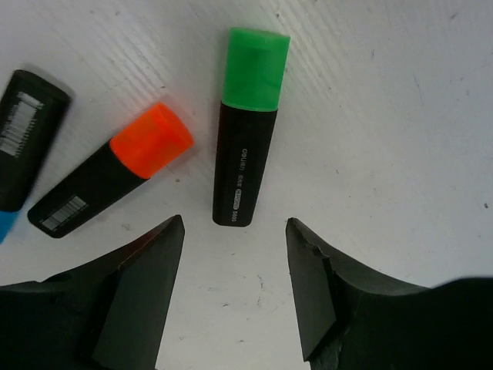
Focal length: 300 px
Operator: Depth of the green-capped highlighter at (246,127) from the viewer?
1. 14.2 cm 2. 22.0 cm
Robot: 1
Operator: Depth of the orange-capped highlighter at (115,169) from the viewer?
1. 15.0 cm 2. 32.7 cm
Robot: 1
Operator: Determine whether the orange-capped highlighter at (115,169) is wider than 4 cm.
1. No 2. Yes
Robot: 1
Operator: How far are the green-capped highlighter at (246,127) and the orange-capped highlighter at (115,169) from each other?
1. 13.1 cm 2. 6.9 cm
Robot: 2
